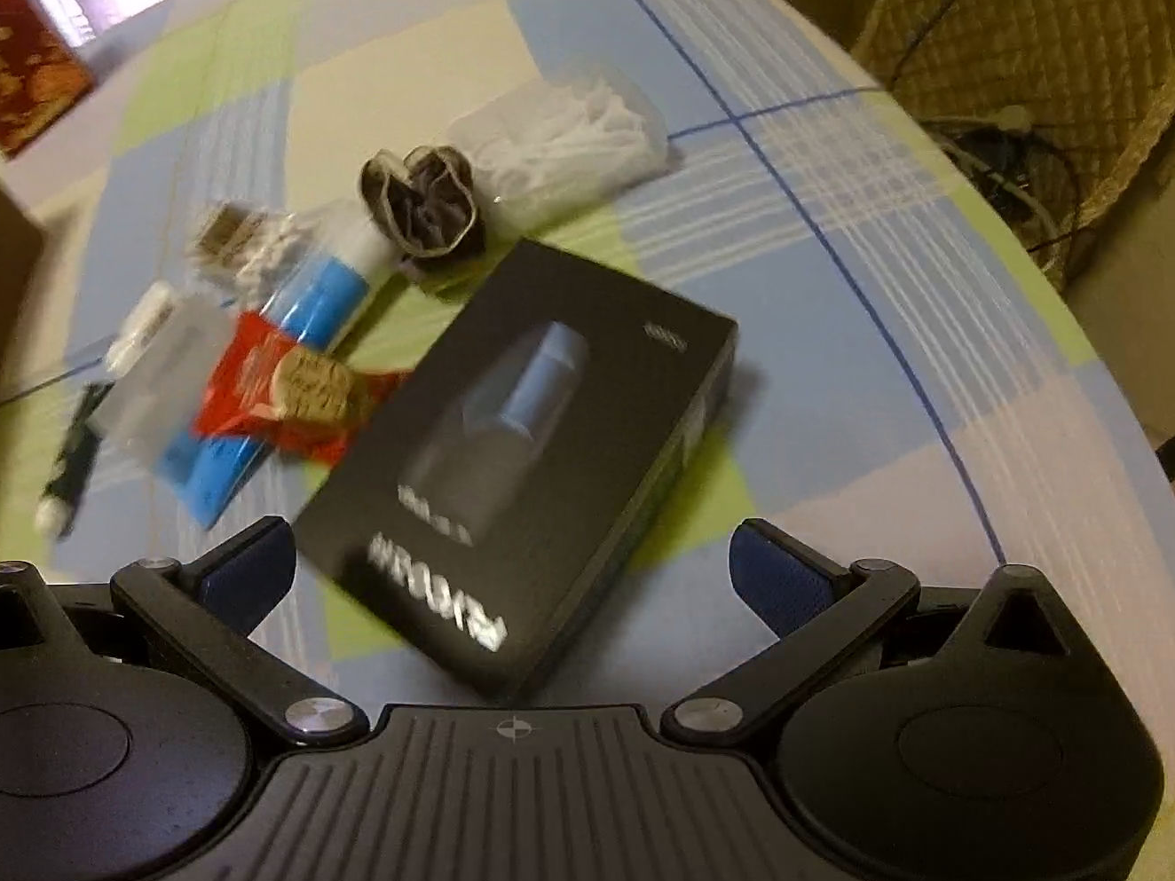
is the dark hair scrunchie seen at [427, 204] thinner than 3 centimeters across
no

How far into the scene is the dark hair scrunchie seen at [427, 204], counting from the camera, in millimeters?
about 250 millimeters

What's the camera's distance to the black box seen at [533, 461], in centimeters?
about 18.5 centimeters

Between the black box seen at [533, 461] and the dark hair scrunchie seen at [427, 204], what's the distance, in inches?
about 4.6 inches

